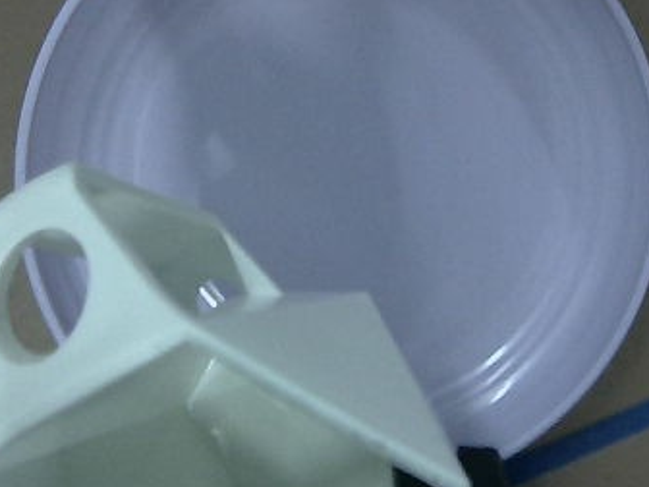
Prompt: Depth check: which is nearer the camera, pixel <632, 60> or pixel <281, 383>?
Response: Pixel <281, 383>

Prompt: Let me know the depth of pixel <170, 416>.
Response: 7.3 inches

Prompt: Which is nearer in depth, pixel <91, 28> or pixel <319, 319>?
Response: Pixel <319, 319>

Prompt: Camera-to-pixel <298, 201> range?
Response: 11.5 inches

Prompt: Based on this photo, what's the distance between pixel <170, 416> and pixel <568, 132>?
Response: 6.6 inches

